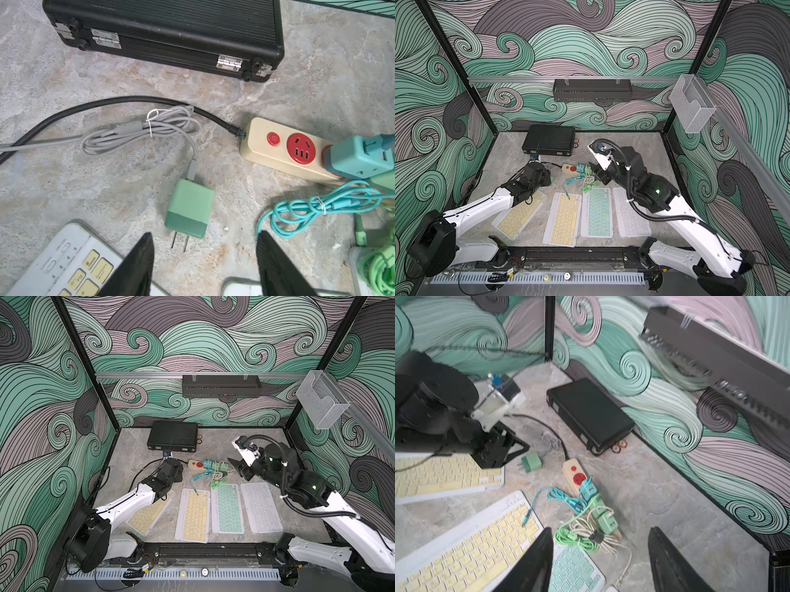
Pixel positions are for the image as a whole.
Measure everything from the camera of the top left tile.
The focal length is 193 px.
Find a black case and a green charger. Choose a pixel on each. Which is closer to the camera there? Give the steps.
Black case: pixel (169, 6), depth ≈ 25.0 cm
Green charger: pixel (190, 211), depth ≈ 19.0 cm
Compare the depths: 19.0 < 25.0
Closer: green charger
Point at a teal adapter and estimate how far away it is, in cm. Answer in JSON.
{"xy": [356, 158], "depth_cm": 18.8}
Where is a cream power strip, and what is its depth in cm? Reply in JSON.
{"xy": [258, 146], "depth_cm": 23.0}
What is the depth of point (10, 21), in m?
0.281
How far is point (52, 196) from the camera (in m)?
0.204
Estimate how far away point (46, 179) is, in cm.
21.0
